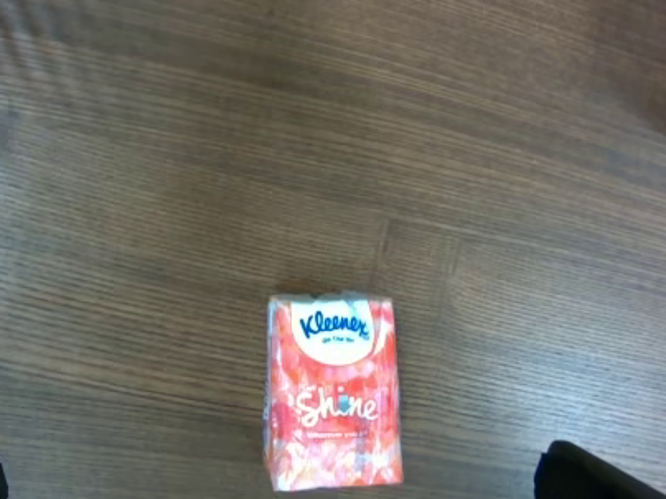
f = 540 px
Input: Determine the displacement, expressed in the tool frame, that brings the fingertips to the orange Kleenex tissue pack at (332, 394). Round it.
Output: Right: 2 centimeters / down: 6 centimeters / forward: 10 centimeters
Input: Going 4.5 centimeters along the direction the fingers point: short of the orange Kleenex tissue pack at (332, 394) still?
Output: Yes
